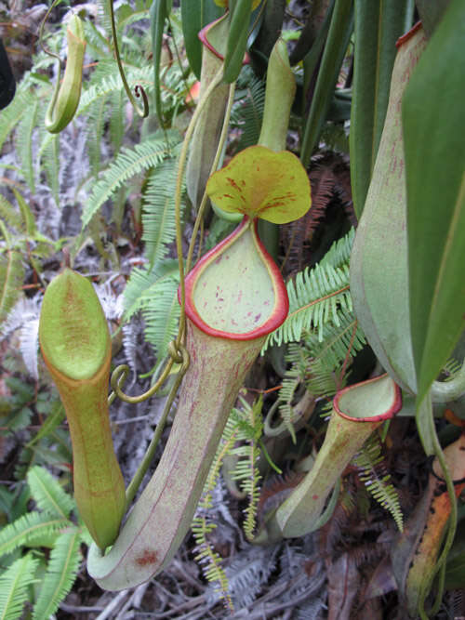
- How wide is the fern frond located at (249,458) from the gripper's point of view, in m?
- 0.023 m
- i need the depth for the fern frond located at (249,458)
[m]
- 0.518 m
- Do you know how wide the tendril coil located at (124,373) is, in m?
- 0.021 m
